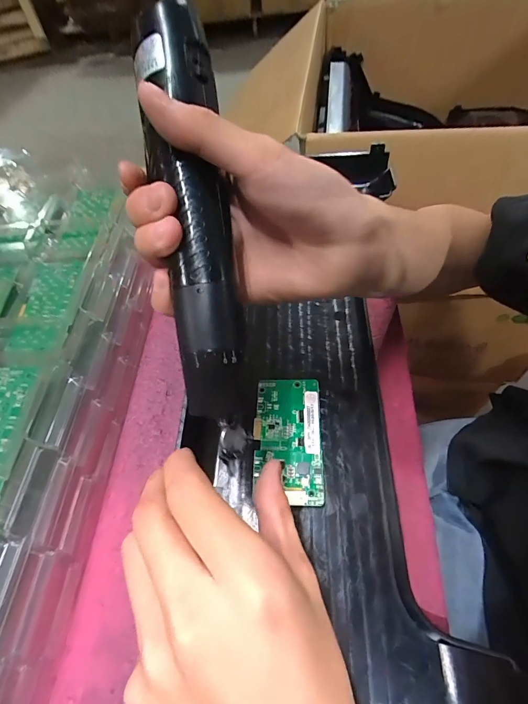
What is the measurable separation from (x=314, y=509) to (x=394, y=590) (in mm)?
63

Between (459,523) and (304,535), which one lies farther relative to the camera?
(459,523)

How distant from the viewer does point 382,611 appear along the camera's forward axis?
0.215 meters

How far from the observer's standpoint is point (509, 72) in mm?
803

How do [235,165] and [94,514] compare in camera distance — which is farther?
[94,514]

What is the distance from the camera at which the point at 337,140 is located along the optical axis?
47.3 cm

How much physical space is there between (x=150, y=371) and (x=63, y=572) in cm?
15.4

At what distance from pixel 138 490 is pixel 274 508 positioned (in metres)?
0.127

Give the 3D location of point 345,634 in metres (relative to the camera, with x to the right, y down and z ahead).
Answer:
(0.046, 0.159, 0.208)

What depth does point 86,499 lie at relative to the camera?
260 mm

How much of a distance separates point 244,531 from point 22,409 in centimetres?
19.8

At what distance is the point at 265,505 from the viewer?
7.21 inches

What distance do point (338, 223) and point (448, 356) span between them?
29.47 inches

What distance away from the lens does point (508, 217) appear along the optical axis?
0.957 feet

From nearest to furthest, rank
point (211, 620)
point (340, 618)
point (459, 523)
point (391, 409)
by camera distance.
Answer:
point (211, 620), point (340, 618), point (391, 409), point (459, 523)

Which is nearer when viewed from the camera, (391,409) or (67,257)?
(391,409)

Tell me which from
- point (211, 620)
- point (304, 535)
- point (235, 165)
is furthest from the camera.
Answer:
point (304, 535)

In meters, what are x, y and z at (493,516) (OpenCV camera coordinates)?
(0.230, 0.165, 0.370)

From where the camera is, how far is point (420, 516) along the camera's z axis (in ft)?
0.802

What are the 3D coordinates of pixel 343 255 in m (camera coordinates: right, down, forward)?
(0.041, -0.050, 0.190)

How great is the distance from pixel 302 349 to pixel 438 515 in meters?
0.268

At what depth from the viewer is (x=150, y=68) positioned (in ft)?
0.566

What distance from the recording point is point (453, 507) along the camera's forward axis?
0.409m
